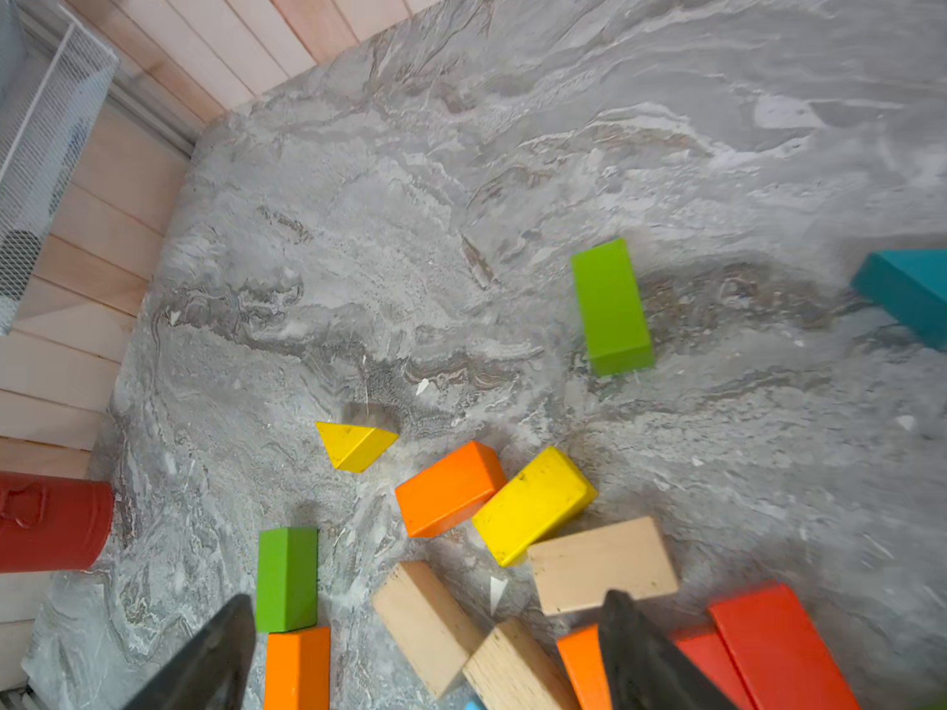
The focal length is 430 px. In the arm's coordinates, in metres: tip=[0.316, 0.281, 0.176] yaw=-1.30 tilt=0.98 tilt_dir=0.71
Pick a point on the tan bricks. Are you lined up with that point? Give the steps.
Tan bricks: pixel (424, 626)
Where the gripper would land if lowered vertically: (581, 591)
Error right in the image ≈ -0.086 m
Error up in the image ≈ -0.020 m
Image right, in the arm's axes = (cos(yaw), sin(yaw)) = (cos(-1.30), sin(-1.30)) = (0.267, -0.964)
Image up, in the arm's axes = (-sin(yaw), cos(yaw)) = (0.964, 0.267)
Move = error right × image right + error up × image up = -0.086 × (0.267, -0.964) + (-0.020) × (0.964, 0.267) = (-0.042, 0.078) m
New position = tip + move = (0.316, 0.281) + (-0.042, 0.078) = (0.274, 0.359) m
Distance to move = √((-0.042)² + 0.078²) = 0.089 m
Lined up (within 0.02 m)? 0.089 ≥ 0.02, so no
